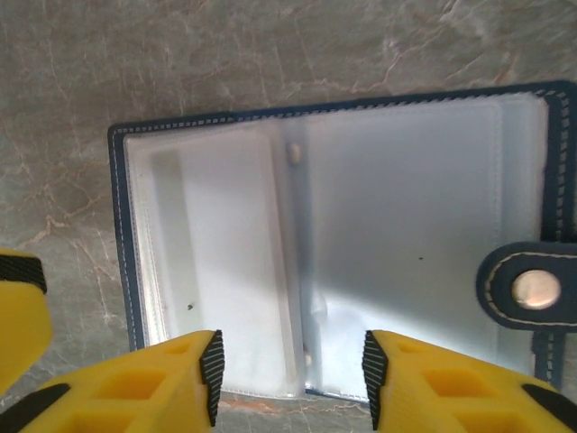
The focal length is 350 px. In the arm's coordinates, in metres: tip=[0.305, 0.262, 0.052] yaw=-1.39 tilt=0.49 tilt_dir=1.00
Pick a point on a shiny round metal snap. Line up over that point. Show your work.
Shiny round metal snap: at (535, 288)
Where the gripper would land: (328, 300)
Error right in the image ~ 0.057 m
Error up in the image ~ 0.018 m
Image right, in the arm's axes = (cos(yaw), sin(yaw)) = (cos(-1.39), sin(-1.39)) = (0.180, -0.984)
Image up, in the arm's axes = (-sin(yaw), cos(yaw)) = (0.984, 0.180)
Move = error right * image right + error up * image up = 0.057 * (0.180, -0.984) + 0.018 * (0.984, 0.180) = (0.028, -0.053) m
New position = tip + move = (0.305, 0.262) + (0.028, -0.053) = (0.333, 0.209) m
Distance to move = sqrt(0.028**2 + (-0.053)**2) = 0.060 m
Lined up before the move (within 0.02 m)? 0.060 >= 0.02, so no
